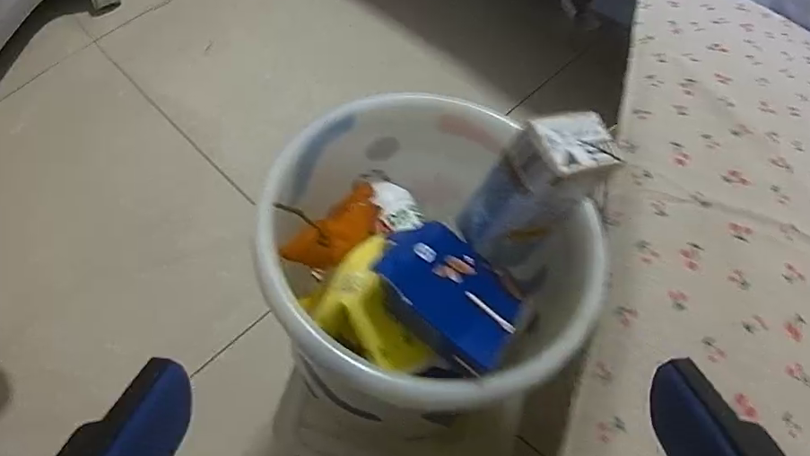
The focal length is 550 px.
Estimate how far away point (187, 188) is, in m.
0.64
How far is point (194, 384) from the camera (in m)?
0.51
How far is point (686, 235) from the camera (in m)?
0.29
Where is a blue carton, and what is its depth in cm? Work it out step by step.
Position in the image: (443, 291)
Edges: (389, 244), (506, 345)
Size in the image = sqrt((506 - 389)**2 + (345 - 244)**2) = 155 px
Real size ~ 7.3 cm
Depth = focal length * real size / size in the image = 550 * 7.3 / 155 = 25.9 cm
